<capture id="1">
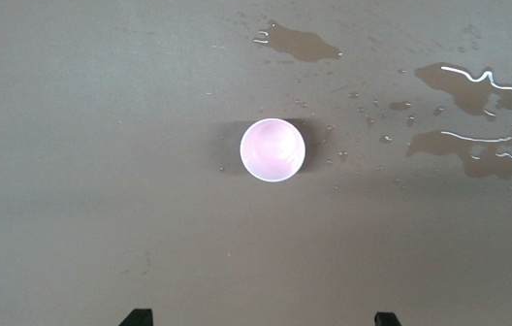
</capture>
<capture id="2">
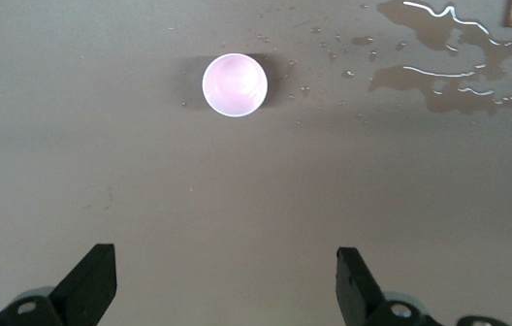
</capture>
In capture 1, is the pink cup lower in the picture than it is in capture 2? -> Yes.
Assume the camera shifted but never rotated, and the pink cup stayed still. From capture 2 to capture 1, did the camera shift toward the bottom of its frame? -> No.
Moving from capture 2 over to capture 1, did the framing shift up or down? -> Up.
